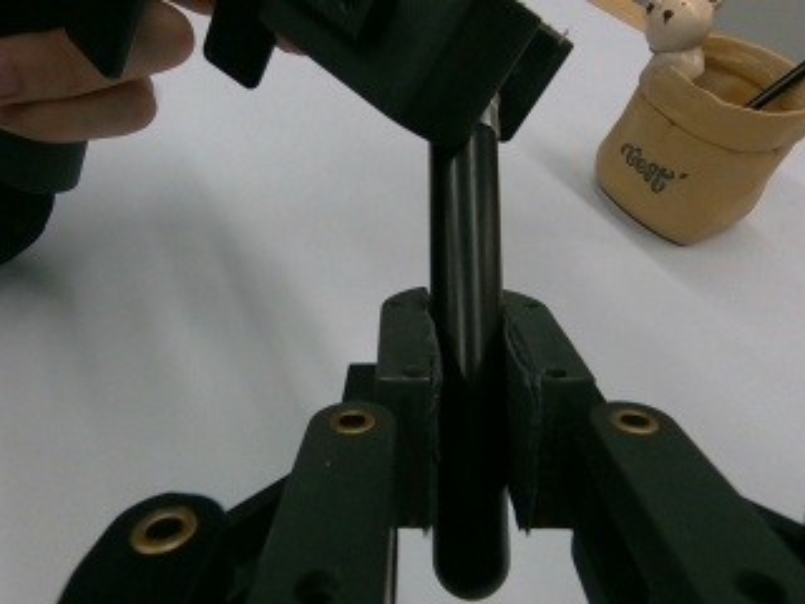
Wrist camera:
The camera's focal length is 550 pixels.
which way would the tan cup have to go, left or right, to be in the middle of the frame horizontally? Left
Is the tan cup wider than 0.04 metres across? Yes
